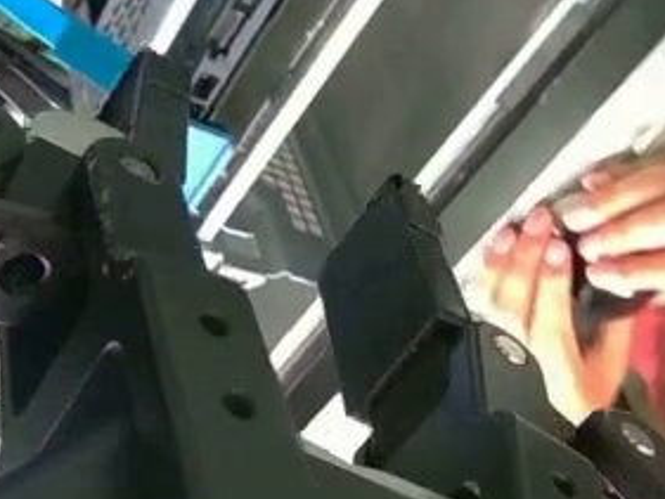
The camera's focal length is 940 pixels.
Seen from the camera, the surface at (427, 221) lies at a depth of 15 cm.
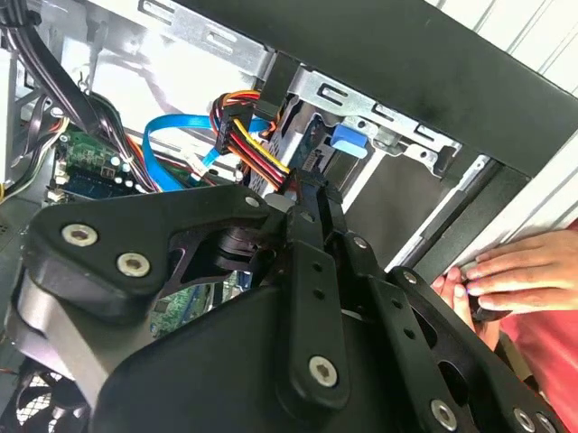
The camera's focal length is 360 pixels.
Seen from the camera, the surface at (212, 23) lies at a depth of 12 cm.
